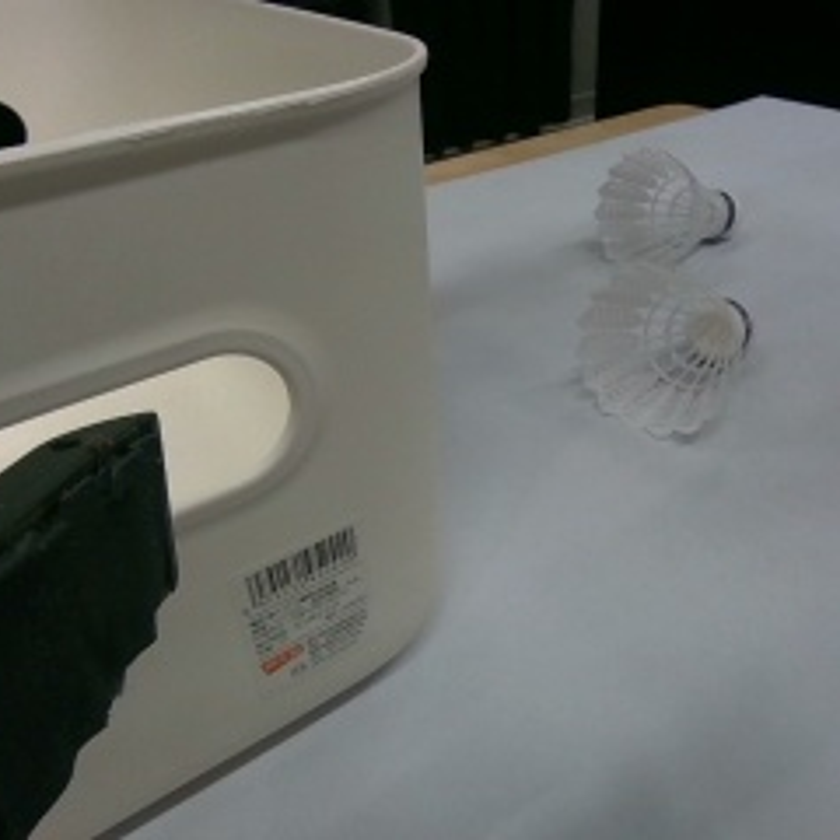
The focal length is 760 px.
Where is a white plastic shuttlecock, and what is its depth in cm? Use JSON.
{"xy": [663, 215], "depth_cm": 40.2}
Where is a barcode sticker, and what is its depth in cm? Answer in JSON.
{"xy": [302, 593], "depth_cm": 16.0}
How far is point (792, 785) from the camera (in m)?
0.174
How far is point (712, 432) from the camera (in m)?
0.285
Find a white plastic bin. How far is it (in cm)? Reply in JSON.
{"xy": [159, 260], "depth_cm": 11.0}
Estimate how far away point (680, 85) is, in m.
1.310
